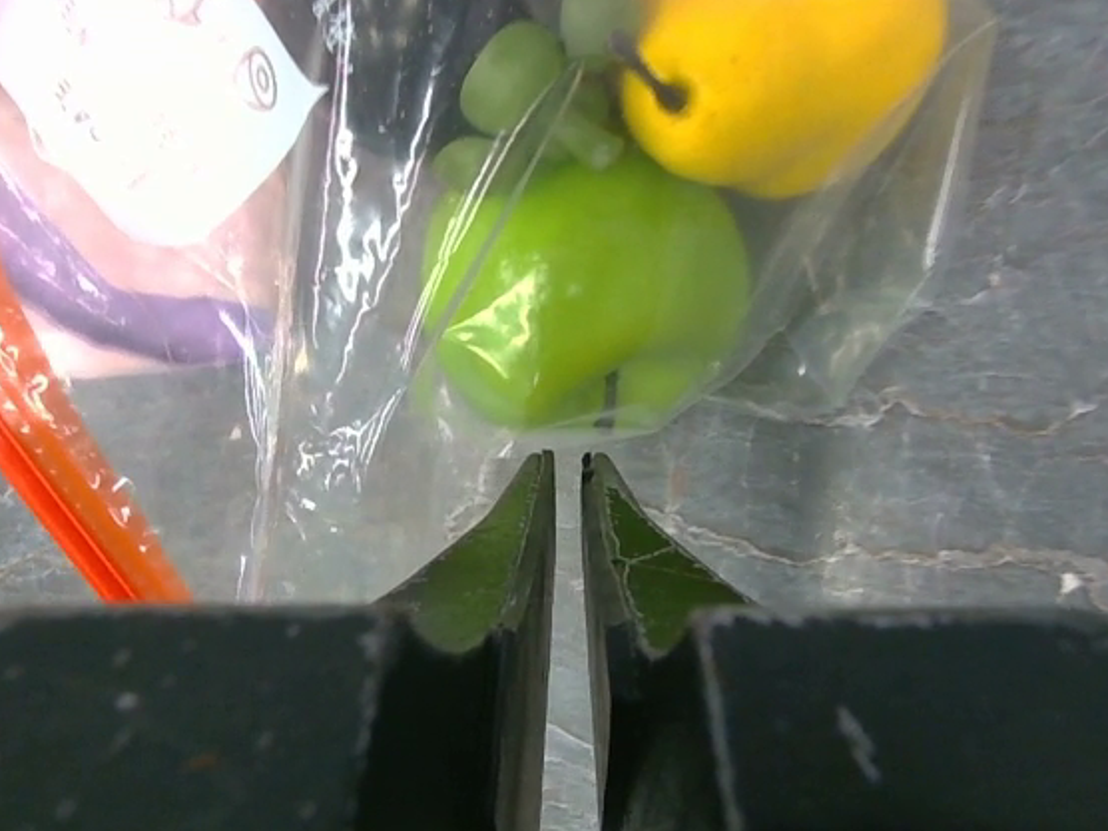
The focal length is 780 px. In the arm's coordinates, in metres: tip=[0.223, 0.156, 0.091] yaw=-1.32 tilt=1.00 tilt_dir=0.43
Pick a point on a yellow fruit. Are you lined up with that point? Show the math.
Yellow fruit: at (786, 24)
Going straight down, the gripper lands at: (642, 457)
Error right in the picture: about 0.043 m
Error up in the picture: about 0.082 m
Picture right, in the arm's axes = (cos(yaw), sin(yaw)) = (cos(-1.32), sin(-1.32)) = (0.248, -0.969)
Picture up, in the arm's axes = (-sin(yaw), cos(yaw)) = (0.969, 0.248)
Move = error right * picture right + error up * picture up = 0.043 * (0.248, -0.969) + 0.082 * (0.969, 0.248) = (0.090, -0.021) m
New position = tip + move = (0.223, 0.156) + (0.090, -0.021) = (0.313, 0.135) m
Length of the move = sqrt(0.090^2 + (-0.021)^2) = 0.092 m
Lined up (within 0.02 m)? 0.092 >= 0.02, so no
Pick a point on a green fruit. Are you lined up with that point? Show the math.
Green fruit: at (586, 293)
Going straight down, the gripper lands at: (642, 457)
Error right in the picture: about 0.004 m
Error up in the picture: about 0.032 m
Picture right, in the arm's axes = (cos(yaw), sin(yaw)) = (cos(-1.32), sin(-1.32)) = (0.248, -0.969)
Picture up, in the arm's axes = (-sin(yaw), cos(yaw)) = (0.969, 0.248)
Move = error right * picture right + error up * picture up = 0.004 * (0.248, -0.969) + 0.032 * (0.969, 0.248) = (0.032, 0.004) m
New position = tip + move = (0.223, 0.156) + (0.032, 0.004) = (0.255, 0.160) m
Length of the move = sqrt(0.032^2 + 0.004^2) = 0.032 m
Lined up (within 0.02 m)? 0.032 >= 0.02, so no
